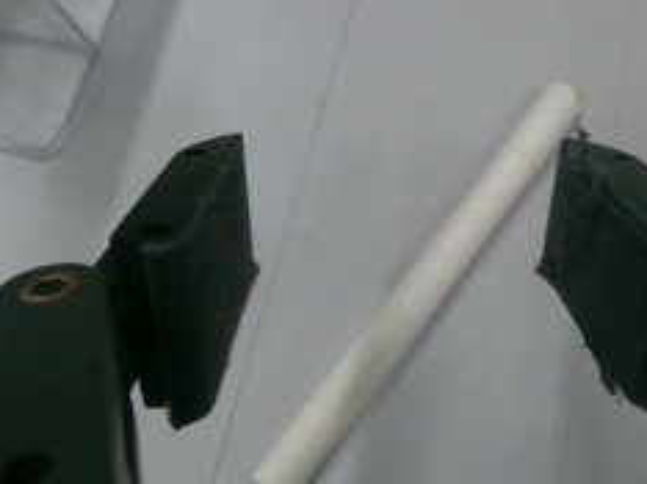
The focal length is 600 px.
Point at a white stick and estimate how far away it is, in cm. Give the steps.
Position in the image: (424, 294)
Edges: (401, 280), (438, 309)
Apparent size = sqrt((438 - 401)**2 + (309 - 280)**2) = 47 px
Physical size ~ 1.3 cm
Depth = focal length * physical size / apparent size = 600 * 1.3 / 47 = 16.6 cm
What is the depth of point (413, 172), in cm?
18.7
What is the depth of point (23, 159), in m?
0.203
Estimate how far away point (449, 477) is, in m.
0.163
